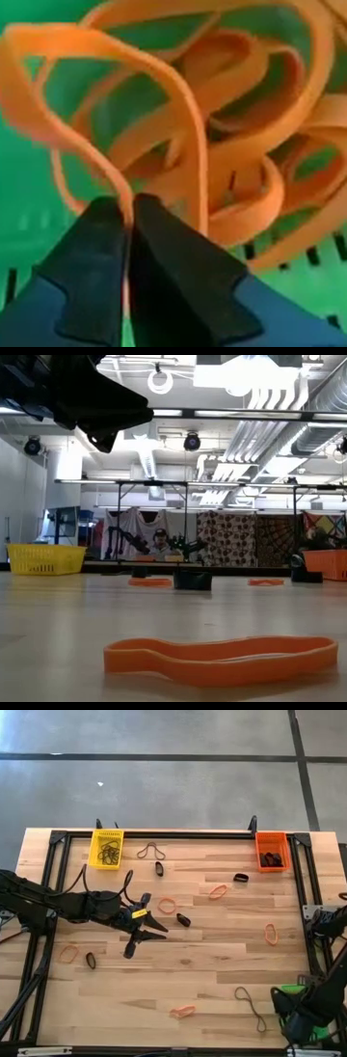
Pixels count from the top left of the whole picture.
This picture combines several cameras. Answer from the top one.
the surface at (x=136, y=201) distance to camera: 10.3 centimetres
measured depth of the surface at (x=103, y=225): 9.0 centimetres
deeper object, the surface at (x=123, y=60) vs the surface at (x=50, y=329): the surface at (x=123, y=60)
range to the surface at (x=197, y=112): 11.8 centimetres
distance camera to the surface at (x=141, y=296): 8.7 centimetres
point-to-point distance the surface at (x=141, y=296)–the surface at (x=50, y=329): 2.8 centimetres
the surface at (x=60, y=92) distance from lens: 13.1 centimetres
